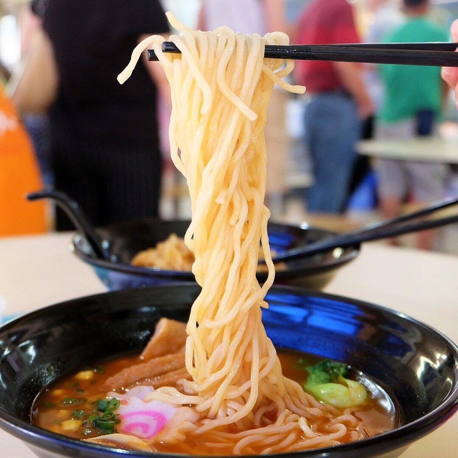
[request] How long is the noodles lifted by chopsticks at its longest point?
[reply] Roughly 21.4cm.
[request] Which one's further back, the spoon handle at (74,218) or the noodles lifted by chopsticks?
[reply] The spoon handle.
